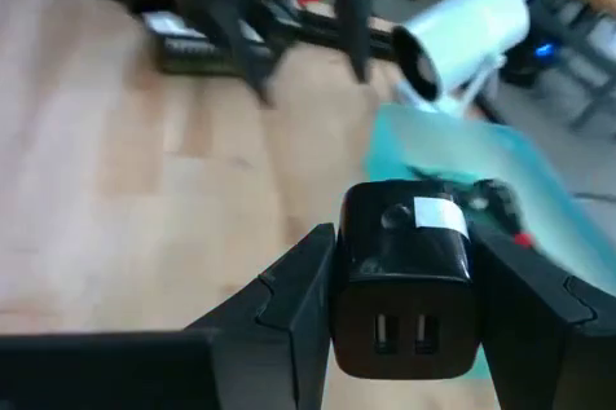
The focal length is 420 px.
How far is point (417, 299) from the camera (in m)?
0.09
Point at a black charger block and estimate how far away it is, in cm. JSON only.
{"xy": [405, 278], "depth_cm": 8.4}
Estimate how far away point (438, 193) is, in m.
0.10
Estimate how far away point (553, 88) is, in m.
3.47
